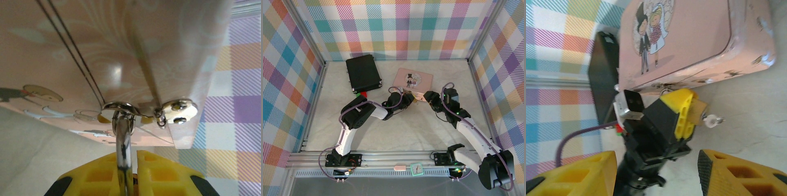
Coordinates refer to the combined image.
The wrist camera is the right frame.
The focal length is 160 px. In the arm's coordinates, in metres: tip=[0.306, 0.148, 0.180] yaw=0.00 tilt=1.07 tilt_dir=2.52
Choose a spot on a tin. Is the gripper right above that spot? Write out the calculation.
Tin: pixel (689, 36)
Where the gripper would land: (775, 133)
Gap right in the image ~ -0.038 m
Gap up in the image ~ 0.107 m
Image right, in the arm's axes = (cos(yaw), sin(yaw)) = (cos(0.00), sin(0.00)) = (1.000, 0.000)
Image up, in the arm's axes = (-sin(yaw), cos(yaw)) = (0.000, 1.000)
Move = gap right * image right + gap up * image up = -0.038 * (1.000, 0.000) + 0.107 * (0.000, 1.000) = (-0.038, 0.107) m
Target = tip + move = (0.306, 0.148) + (-0.038, 0.107) = (0.268, 0.255) m
Length of the move = sqrt((-0.038)**2 + 0.107**2) = 0.114 m
Lined up (within 0.02 m)? 0.114 >= 0.02, so no
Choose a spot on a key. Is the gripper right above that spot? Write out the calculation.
Key: pixel (714, 120)
Where the gripper would land: (775, 133)
Gap right in the image ~ -0.039 m
Gap up in the image ~ 0.016 m
Image right, in the arm's axes = (cos(yaw), sin(yaw)) = (cos(0.00), sin(0.00)) = (1.000, 0.000)
Image up, in the arm's axes = (-sin(yaw), cos(yaw)) = (0.000, 1.000)
Move = gap right * image right + gap up * image up = -0.039 * (1.000, 0.000) + 0.016 * (0.000, 1.000) = (-0.039, 0.016) m
Target = tip + move = (0.306, 0.148) + (-0.039, 0.016) = (0.267, 0.164) m
Length of the move = sqrt((-0.039)**2 + 0.016**2) = 0.042 m
Lined up (within 0.02 m)? 0.042 >= 0.02, so no
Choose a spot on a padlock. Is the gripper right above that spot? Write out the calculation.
Padlock: pixel (700, 109)
Where the gripper would land: (775, 133)
Gap right in the image ~ -0.051 m
Gap up in the image ~ 0.029 m
Image right, in the arm's axes = (cos(yaw), sin(yaw)) = (cos(0.00), sin(0.00)) = (1.000, 0.000)
Image up, in the arm's axes = (-sin(yaw), cos(yaw)) = (0.000, 1.000)
Move = gap right * image right + gap up * image up = -0.051 * (1.000, 0.000) + 0.029 * (0.000, 1.000) = (-0.051, 0.029) m
Target = tip + move = (0.306, 0.148) + (-0.051, 0.029) = (0.255, 0.177) m
Length of the move = sqrt((-0.051)**2 + 0.029**2) = 0.059 m
Lined up (within 0.02 m)? 0.059 >= 0.02, so no
